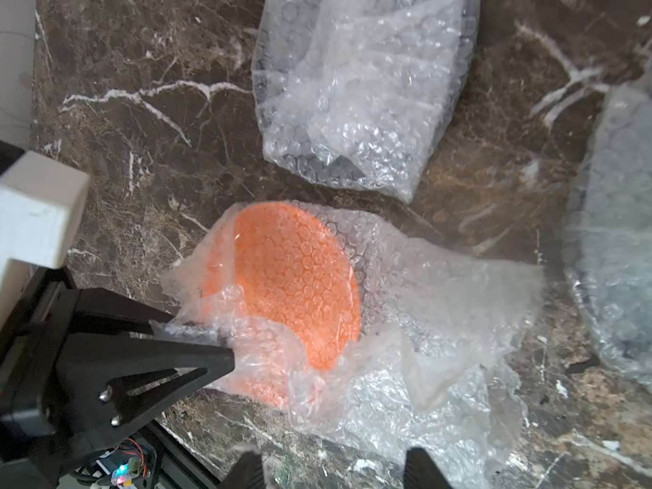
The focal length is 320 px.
How far away is the bubble wrap at (358, 66) from the hand's fingertips? Answer in a sentence.
Answer:
Measured at the fingertips, my distance to the bubble wrap at (358, 66) is 20 cm.
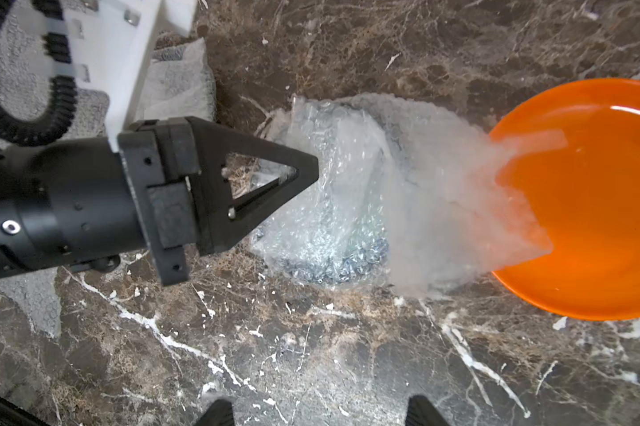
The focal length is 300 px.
How far away is the orange plate at (638, 197) from the hand's fingertips? Answer in a sentence.
Answer:
Measured at the fingertips, my distance to the orange plate at (638, 197) is 26 cm.
